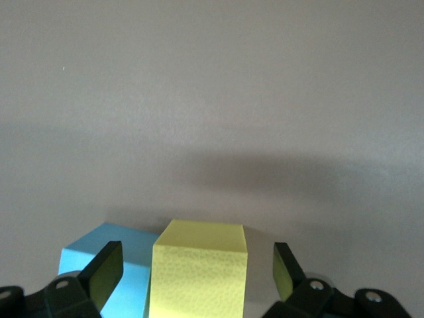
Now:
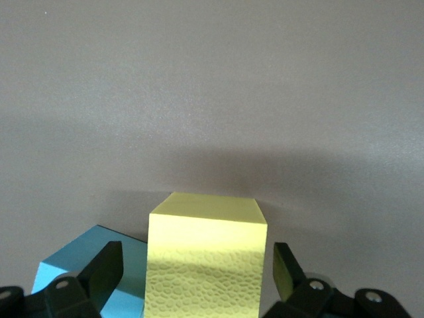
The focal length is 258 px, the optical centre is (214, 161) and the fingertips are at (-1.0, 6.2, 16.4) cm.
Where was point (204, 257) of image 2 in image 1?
[198, 280]
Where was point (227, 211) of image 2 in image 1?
[217, 239]
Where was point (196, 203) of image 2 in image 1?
[191, 231]
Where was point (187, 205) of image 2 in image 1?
[183, 234]
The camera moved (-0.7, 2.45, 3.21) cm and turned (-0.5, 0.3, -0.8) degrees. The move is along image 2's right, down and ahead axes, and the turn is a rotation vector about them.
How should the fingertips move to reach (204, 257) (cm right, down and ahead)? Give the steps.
Same point in image 1: (198, 280)
Lens distortion: small
Corrected for the turn = (198, 280) rotated by (0.5, -0.3, 0.8) degrees = (195, 277)
Shift in y = 277 - 257 = 20 px
Pixels from centre = 277 - 161 = 116 px
Depth = (focal length * move down - pixels from centre * move ahead) / shift = (258 * 2.45 - 116 * 3.21) / 20 = (632.1 - 372.36) / 20 = 259.74 / 20 = 13.0 cm
Right of the camera = (x - centre x) * depth / focal length = (204 - 214) * 13.0 / 258 = -0.5 cm
Down from the camera = (y - centre y) * depth / focal length = (257 - 161) * 13.0 / 258 = 4.8 cm
Offset = (right, down, depth) - fingertips = (-0.5, 4.8, 13.0) - (-1.0, 6.2, 16.4) = (0.5, -1.4, -3.4) cm
If I closed now, would that point be between the fingertips? maybe
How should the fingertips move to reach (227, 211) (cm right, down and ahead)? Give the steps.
Same point in image 1: (217, 239)
Lens distortion: small
Corrected for the turn = (217, 239) rotated by (0.5, -0.3, 0.8) degrees = (215, 237)
Shift in y = 237 - 211 = 26 px
Pixels from centre = 237 - 161 = 76 px
Depth = (focal length * move down - pixels from centre * move ahead) / shift = (258 * 2.45 - 76 * 3.21) / 26 = (632.1 - 243.96) / 26 = 388.14 / 26 = 14.9 cm
Right of the camera = (x - centre x) * depth / focal length = (227 - 214) * 14.9 / 258 = 0.8 cm
Down from the camera = (y - centre y) * depth / focal length = (211 - 161) * 14.9 / 258 = 2.9 cm
Offset = (right, down, depth) - fingertips = (0.8, 2.9, 14.9) - (-1.0, 6.2, 16.4) = (1.8, -3.3, -1.5) cm
If I closed now, would that point be between the fingertips? no
